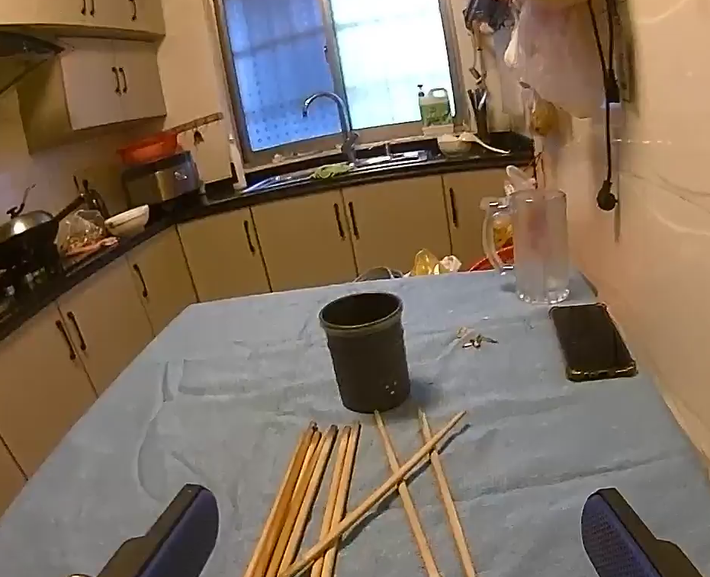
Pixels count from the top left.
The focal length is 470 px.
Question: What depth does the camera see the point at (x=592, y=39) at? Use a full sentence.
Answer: The camera is separated from the point at (x=592, y=39) by 65.5 cm.

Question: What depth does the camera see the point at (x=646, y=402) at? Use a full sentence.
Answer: The camera is separated from the point at (x=646, y=402) by 37.4 cm.

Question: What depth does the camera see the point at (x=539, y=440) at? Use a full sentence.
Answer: The camera is separated from the point at (x=539, y=440) by 36.5 cm.

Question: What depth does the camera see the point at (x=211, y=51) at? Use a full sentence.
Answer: The camera is separated from the point at (x=211, y=51) by 206.1 cm.

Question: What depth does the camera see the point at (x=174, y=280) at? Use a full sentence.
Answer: The camera is separated from the point at (x=174, y=280) by 178.5 cm.

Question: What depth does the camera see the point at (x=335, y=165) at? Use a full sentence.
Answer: The camera is separated from the point at (x=335, y=165) by 170.6 cm.

